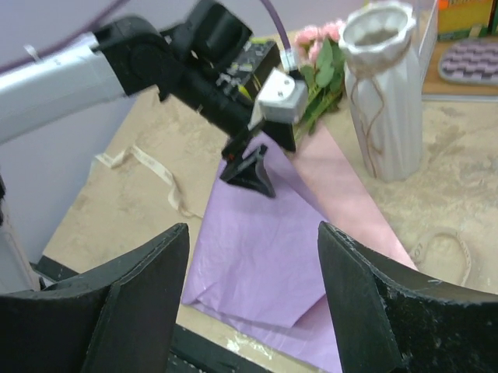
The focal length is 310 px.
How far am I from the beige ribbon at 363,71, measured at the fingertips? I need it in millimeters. 236 millimeters
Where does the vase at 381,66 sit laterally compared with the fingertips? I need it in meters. 0.124 meters right
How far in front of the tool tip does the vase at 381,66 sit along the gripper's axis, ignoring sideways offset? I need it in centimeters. 20.0 centimeters
